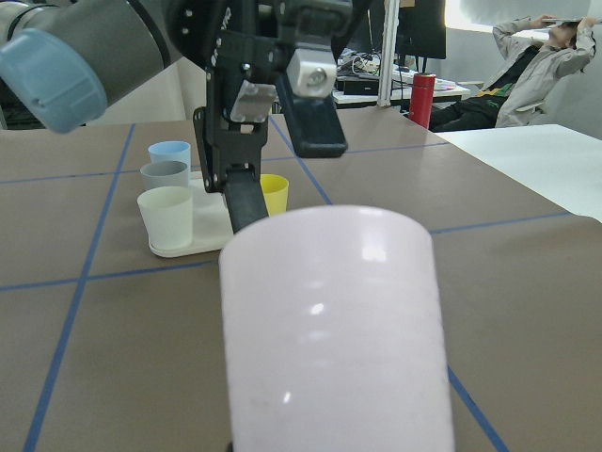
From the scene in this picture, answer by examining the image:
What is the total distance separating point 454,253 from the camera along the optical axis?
646 millimetres

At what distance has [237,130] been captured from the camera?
284 millimetres

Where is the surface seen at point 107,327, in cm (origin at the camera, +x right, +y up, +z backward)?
(-22.8, -12.1, -51.1)

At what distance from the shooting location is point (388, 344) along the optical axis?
0.115 metres

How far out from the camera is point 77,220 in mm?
743

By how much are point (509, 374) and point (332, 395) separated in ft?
1.342

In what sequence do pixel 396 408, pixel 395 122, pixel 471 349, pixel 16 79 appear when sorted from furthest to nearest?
1. pixel 395 122
2. pixel 471 349
3. pixel 16 79
4. pixel 396 408

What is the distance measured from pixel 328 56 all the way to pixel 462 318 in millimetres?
405

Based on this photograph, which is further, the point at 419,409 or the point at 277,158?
the point at 277,158

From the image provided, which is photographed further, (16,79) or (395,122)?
(395,122)

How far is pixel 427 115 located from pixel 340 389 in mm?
1309

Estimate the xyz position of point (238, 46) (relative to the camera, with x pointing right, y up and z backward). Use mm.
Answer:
(-34, 94, -229)

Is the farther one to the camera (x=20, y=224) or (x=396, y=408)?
(x=20, y=224)

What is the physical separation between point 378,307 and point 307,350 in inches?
0.88

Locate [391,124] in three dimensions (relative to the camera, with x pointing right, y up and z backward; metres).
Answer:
(0.258, 0.287, -1.252)

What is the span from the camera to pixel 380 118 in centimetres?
131.4

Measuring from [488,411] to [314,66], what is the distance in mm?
363

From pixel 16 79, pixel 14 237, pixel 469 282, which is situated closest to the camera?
pixel 16 79

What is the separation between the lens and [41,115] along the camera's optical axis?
0.853ft

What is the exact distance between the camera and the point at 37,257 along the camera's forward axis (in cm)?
64.2

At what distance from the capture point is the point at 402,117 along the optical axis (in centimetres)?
132.3

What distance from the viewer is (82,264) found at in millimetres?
627

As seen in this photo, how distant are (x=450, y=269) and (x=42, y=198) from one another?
2.428 feet
